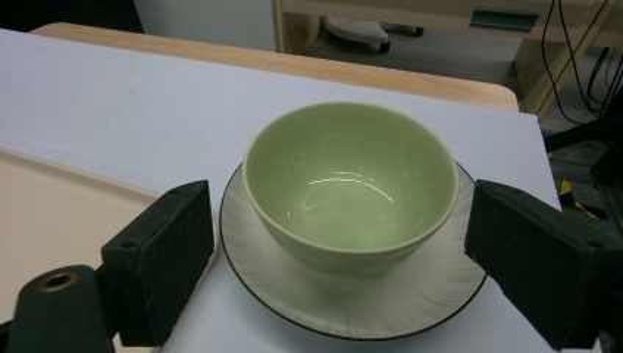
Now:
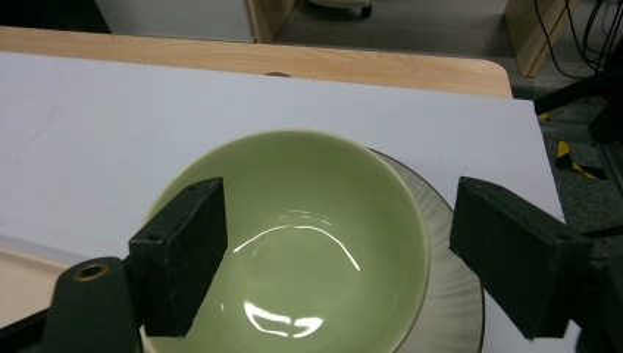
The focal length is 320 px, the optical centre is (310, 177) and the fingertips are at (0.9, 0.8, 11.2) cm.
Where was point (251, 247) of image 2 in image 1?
[308, 192]
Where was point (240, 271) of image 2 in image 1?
[298, 209]
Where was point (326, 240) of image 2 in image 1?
[371, 191]
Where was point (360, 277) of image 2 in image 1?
[398, 217]
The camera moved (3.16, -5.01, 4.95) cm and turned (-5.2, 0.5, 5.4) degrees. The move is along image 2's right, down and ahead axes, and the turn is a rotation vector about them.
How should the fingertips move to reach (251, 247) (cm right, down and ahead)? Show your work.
Match in image 1: (308, 192)
Lens distortion: small
With the camera's turn undone = (308, 192) rotated by (5.2, -0.5, -5.4) degrees = (305, 163)
Disparity in y = 163 − 247 = -84 px
Pixels from centre = 163 − 177 = -14 px
Depth = (focal length × move down − pixels from centre × move ahead) ÷ disparity = (320 × (-5.01) − (-14) × 4.95) ÷ (-84) = (-1603.2 − (-69.3)) ÷ (-84) = -1533.9 ÷ (-84) = 18.3 cm
Right of the camera = (x − centre x) × depth ÷ focal length = (251 − 310) × 18.3 ÷ 320 = -3.4 cm
Down from the camera = (y − centre y) × depth ÷ focal length = (247 − 177) × 18.3 ÷ 320 = 4.0 cm
From the fingertips = (right, down, depth) − fingertips = (-3.4, 4.0, 18.3) − (0.9, 0.8, 11.2) = (-4.3, 3.2, 7.1) cm
Would the fingertips close on that exact spot? no
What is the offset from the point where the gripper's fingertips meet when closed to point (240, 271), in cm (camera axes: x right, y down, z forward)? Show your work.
Match in image 1: (298, 209)
Lens distortion: small
With the camera's turn undone = (298, 209) rotated by (5.2, -0.5, -5.4) degrees = (297, 181)
Disparity in y = 181 − 271 = -90 px
Pixels from centre = 181 − 177 = 4 px
Depth = (focal length × move down − pixels from centre × move ahead) ÷ disparity = (320 × (-5.01) − 4 × 4.95) ÷ (-90) = (-1603.2 − 19.8) ÷ (-90) = -1623 ÷ (-90) = 18.0 cm
Right of the camera = (x − centre x) × depth ÷ focal length = (240 − 310) × 18.0 ÷ 320 = -3.9 cm
Down from the camera = (y − centre y) × depth ÷ focal length = (271 − 177) × 18.0 ÷ 320 = 5.3 cm
From the fingertips = (right, down, depth) − fingertips = (-3.9, 5.3, 18.0) − (0.9, 0.8, 11.2) = (-4.8, 4.5, 6.8) cm
Would the fingertips close on that exact spot? no
